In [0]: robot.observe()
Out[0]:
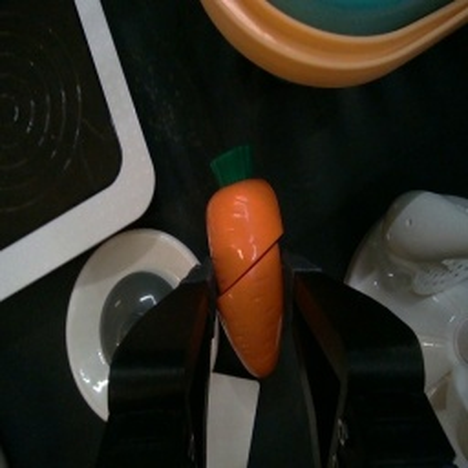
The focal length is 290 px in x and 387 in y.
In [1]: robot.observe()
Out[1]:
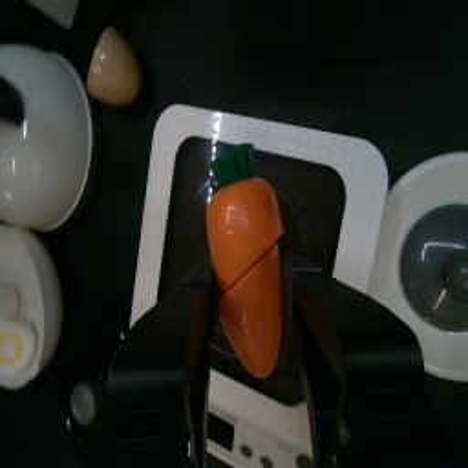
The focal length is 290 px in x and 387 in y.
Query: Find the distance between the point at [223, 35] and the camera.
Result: ~210 millimeters.
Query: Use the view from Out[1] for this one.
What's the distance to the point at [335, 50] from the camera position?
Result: ~187 millimeters.
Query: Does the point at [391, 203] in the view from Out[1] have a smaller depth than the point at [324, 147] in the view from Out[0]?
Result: Yes.
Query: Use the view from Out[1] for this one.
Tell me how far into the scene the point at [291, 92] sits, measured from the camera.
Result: ~196 millimeters.
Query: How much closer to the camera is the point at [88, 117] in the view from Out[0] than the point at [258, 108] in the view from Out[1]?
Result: 28 millimeters.
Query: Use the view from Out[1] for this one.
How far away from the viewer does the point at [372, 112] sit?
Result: ~180 millimeters.
